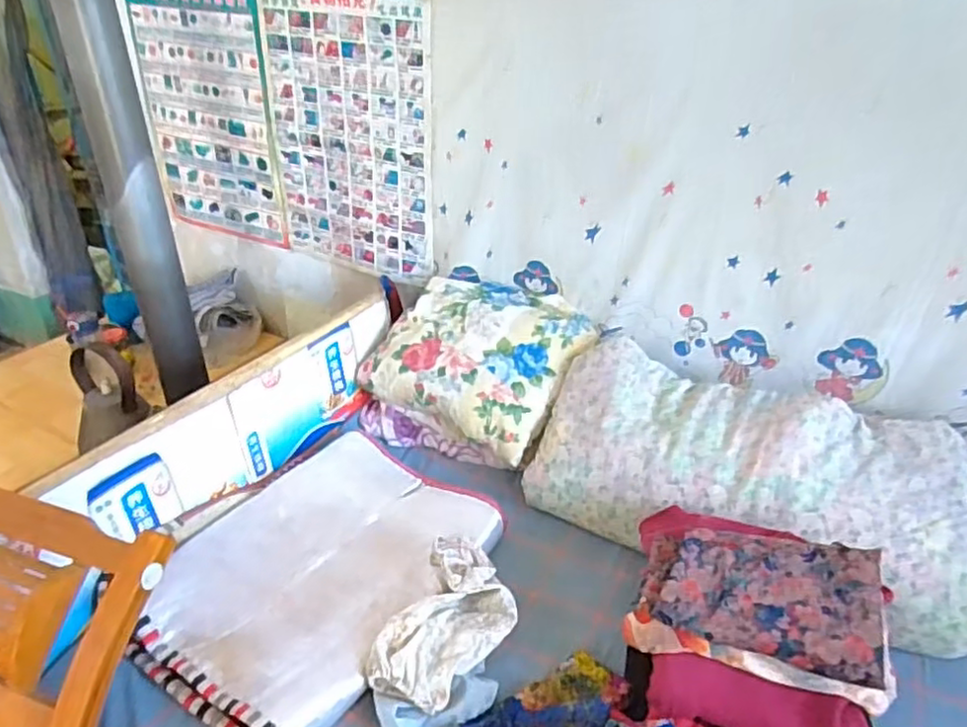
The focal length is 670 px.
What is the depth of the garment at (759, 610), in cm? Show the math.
Endpoints: (625, 615), (896, 690)
True size ~ 36.3 cm
Size in pixels = sqrt((896 - 625)**2 + (690 - 615)**2) = 281 px
Depth = focal length * true size / size in pixels = 670 * 36.3 / 281 = 86.6 cm
